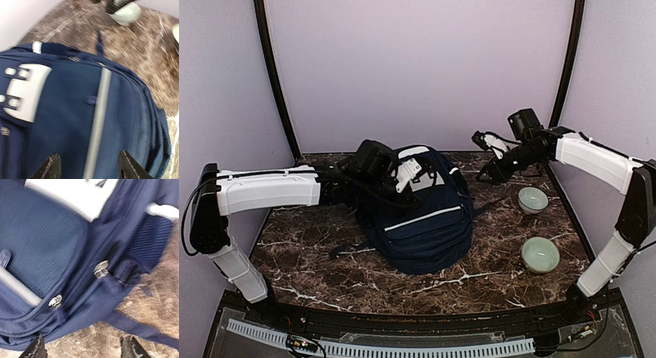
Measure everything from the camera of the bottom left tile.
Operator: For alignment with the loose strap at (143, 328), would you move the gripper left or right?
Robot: right
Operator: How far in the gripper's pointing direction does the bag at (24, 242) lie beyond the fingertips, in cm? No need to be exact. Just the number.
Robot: 12
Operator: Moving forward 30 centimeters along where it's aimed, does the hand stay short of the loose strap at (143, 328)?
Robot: no
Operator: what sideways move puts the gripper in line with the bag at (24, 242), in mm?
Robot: 66 to the left
